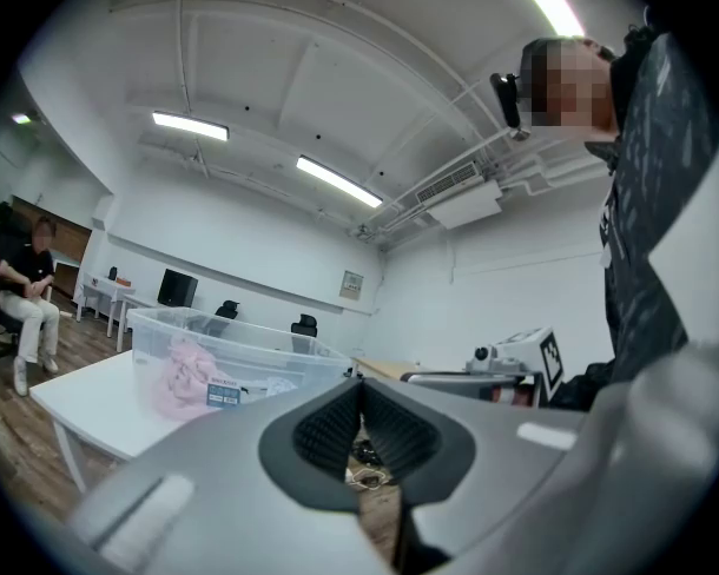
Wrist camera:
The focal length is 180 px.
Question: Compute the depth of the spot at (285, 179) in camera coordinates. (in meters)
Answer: I'd say 2.646 meters.

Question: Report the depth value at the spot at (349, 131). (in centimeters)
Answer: Depth: 183.3 centimeters.

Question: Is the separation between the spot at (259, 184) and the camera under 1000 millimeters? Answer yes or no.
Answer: no

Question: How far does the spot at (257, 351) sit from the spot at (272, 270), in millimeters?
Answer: Estimated: 2864 millimeters.

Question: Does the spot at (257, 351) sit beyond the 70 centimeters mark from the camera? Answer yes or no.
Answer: no

